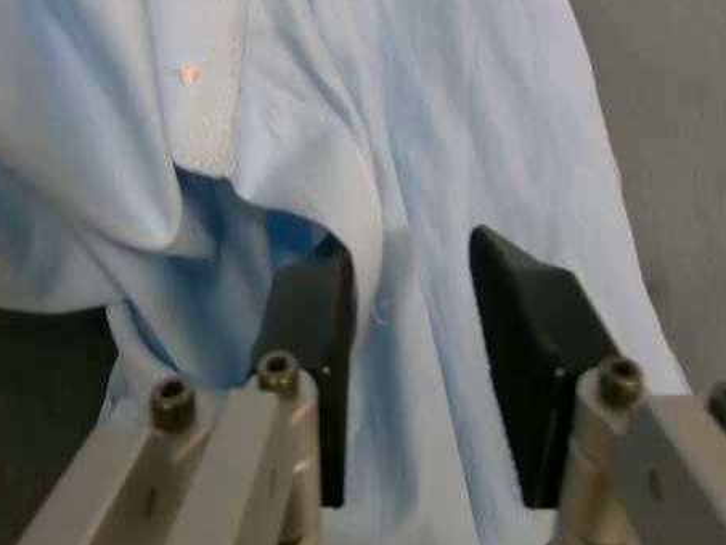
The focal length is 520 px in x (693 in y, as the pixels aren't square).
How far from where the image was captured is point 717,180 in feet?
1.178

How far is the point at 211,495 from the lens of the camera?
0.230 feet

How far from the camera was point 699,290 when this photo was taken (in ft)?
1.138

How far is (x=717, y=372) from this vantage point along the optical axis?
329 millimetres

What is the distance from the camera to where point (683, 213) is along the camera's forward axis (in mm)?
367

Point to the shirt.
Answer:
(402, 74)
